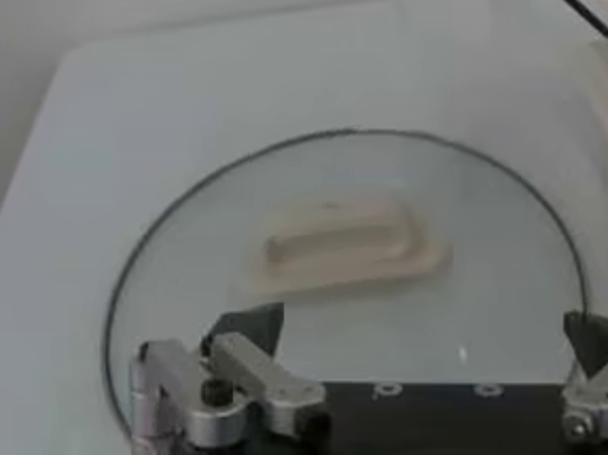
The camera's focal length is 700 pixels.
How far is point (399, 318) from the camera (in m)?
0.399
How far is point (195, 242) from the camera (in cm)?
44.9
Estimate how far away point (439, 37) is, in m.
0.611
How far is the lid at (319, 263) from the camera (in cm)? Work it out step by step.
True size ≈ 28.0 cm
Edge pixels: (124, 275), (574, 248)
Apparent size = √((574 − 124)² + (275 − 248)²) = 451 px
Depth = focal length × true size ÷ apparent size = 700 × 28.0 ÷ 451 = 43.5 cm
